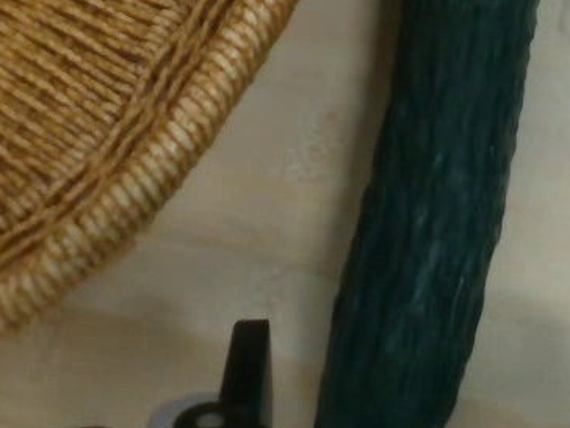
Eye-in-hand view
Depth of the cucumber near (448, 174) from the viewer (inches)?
9 in
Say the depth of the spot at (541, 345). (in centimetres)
24 cm
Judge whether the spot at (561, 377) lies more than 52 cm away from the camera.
no
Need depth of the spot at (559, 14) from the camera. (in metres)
0.27 m
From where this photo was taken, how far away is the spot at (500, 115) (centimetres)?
23 cm
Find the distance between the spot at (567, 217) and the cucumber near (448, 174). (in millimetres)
48 mm
